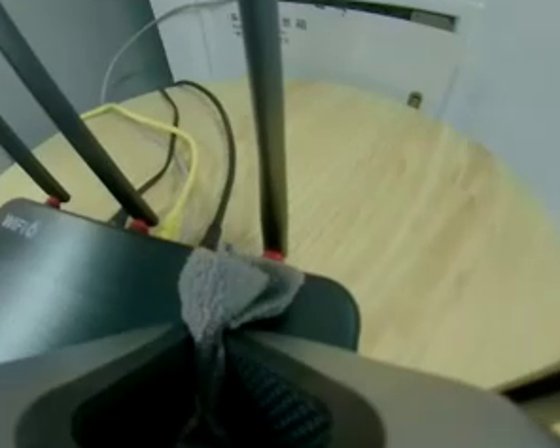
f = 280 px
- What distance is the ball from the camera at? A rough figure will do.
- Not found.
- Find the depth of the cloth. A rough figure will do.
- 106 millimeters.
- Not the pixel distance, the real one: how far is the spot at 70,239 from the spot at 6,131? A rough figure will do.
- 86 millimeters.
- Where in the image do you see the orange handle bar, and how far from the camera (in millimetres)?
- No orange handle bar in view.
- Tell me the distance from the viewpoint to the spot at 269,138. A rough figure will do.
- 91 millimeters.
